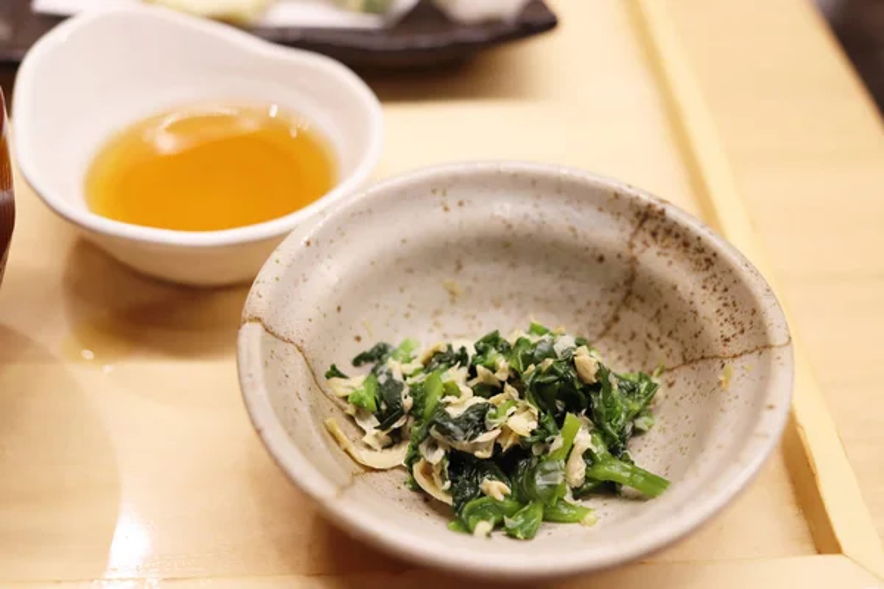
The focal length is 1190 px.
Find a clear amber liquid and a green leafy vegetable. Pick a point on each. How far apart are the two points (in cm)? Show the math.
Clear amber liquid: pixel (209, 170), depth ≈ 32.3 cm
Green leafy vegetable: pixel (506, 426), depth ≈ 24.1 cm
Difference across the image ≈ 9.7 cm
Depth difference = 32.3 − 24.1 = 8.2 cm
Straight-line distance = √(difference across the image² + depth difference²) = √(9.7² + 8.2²) = 12.7 cm
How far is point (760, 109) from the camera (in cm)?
39.5
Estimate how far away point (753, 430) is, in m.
0.22
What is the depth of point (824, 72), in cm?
40.8
